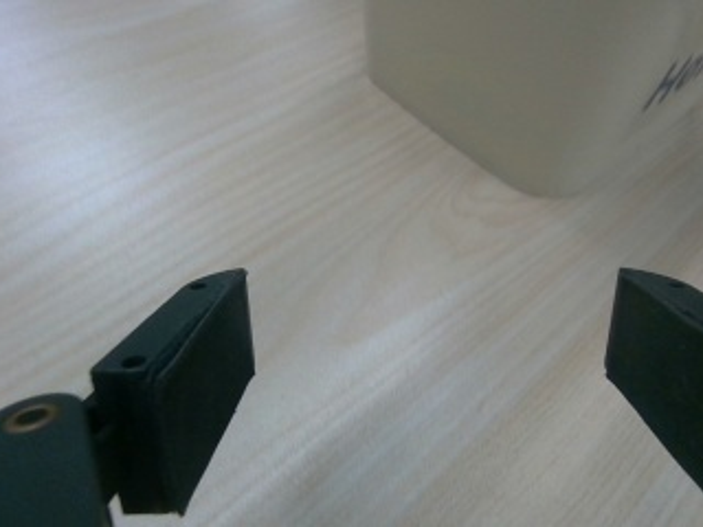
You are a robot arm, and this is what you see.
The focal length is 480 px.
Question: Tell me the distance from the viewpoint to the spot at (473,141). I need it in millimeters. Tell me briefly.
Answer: The depth of the spot at (473,141) is 210mm.

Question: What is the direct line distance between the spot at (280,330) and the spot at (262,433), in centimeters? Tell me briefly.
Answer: Measured point to point, the spot at (280,330) and the spot at (262,433) are 3.5cm apart.

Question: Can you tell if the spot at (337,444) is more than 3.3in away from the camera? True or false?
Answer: true

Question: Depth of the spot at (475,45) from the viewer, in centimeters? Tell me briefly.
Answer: Looking through the camera, the spot at (475,45) is about 17.9cm away.

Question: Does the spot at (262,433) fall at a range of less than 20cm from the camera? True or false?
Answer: true

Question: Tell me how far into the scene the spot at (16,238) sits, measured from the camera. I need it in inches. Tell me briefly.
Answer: Looking through the camera, the spot at (16,238) is about 7.7in away.

